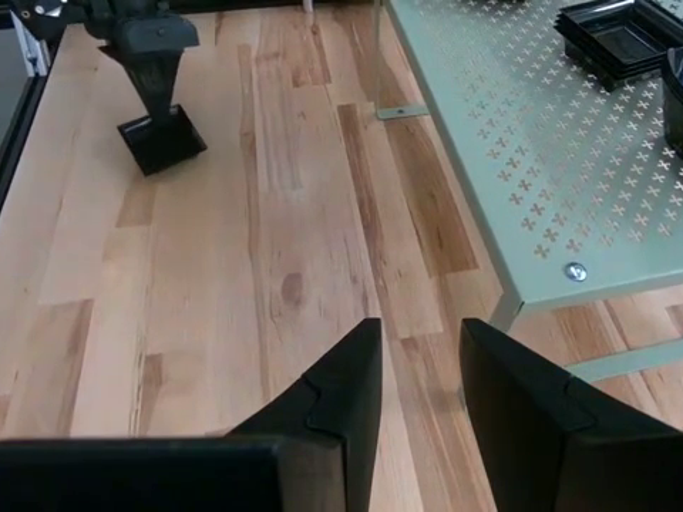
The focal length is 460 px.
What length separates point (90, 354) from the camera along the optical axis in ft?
1.153

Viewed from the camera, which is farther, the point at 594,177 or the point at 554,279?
the point at 594,177

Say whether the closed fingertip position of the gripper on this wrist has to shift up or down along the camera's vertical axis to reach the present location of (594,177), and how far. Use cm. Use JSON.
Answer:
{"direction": "up", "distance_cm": 5.9}

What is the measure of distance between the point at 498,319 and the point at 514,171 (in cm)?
7.7

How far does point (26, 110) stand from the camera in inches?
20.66

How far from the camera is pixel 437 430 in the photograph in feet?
0.998

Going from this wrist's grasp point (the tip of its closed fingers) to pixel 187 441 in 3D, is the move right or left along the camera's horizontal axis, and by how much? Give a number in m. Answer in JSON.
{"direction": "left", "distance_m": 0.032}

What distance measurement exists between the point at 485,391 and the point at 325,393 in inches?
1.26

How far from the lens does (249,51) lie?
22.39 inches

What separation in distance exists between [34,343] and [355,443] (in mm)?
373

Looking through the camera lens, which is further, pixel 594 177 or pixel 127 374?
pixel 127 374

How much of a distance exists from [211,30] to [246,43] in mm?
59

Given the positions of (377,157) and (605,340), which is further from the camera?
(377,157)

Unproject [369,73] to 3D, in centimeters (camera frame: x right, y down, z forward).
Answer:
(3.3, -21.4, 53.5)

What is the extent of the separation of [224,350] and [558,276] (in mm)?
245

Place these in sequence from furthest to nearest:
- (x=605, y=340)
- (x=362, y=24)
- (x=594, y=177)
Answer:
1. (x=362, y=24)
2. (x=605, y=340)
3. (x=594, y=177)

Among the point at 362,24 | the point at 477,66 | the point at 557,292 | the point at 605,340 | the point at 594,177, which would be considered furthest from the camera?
the point at 362,24

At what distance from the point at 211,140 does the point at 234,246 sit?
142 millimetres

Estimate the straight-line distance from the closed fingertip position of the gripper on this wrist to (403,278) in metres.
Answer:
0.268

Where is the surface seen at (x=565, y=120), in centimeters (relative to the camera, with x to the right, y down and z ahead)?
(12.7, -7.7, 25.0)

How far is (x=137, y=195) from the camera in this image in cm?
44.1

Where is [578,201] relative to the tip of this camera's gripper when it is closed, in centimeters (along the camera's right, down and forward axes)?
(9.6, -4.5, 10.8)

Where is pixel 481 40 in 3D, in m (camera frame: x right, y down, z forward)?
(0.093, -0.143, 0.297)

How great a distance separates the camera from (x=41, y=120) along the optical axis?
0.510m

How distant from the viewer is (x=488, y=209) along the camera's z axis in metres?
0.216

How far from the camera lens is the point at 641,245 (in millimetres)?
199

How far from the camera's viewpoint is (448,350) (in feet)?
1.102
